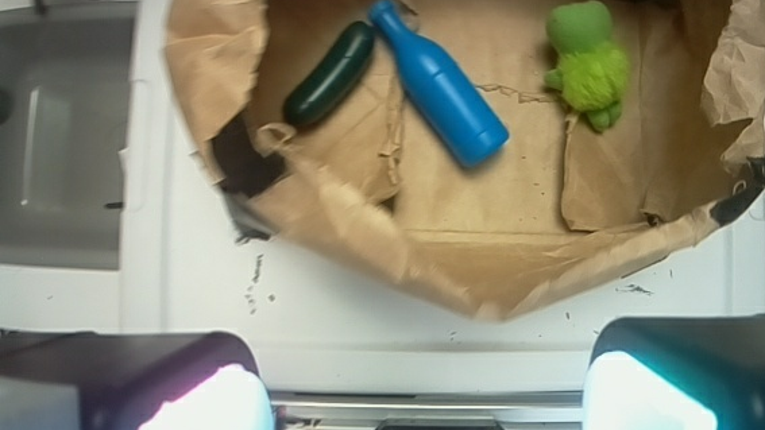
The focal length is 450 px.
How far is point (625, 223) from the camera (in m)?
0.27
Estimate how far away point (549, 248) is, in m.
0.27
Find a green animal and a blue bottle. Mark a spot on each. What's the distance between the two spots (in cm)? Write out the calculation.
Green animal: at (591, 73), depth ≈ 24.7 cm
Blue bottle: at (439, 89), depth ≈ 25.4 cm
Difference in the image plane ≈ 8.6 cm
Depth difference = 25.4 - 24.7 = 0.7 cm
Straight-line distance = sqrt(difference in the image plane^2 + depth difference^2) = sqrt(8.6^2 + 0.7^2) = 8.6 cm
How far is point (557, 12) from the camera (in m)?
0.25
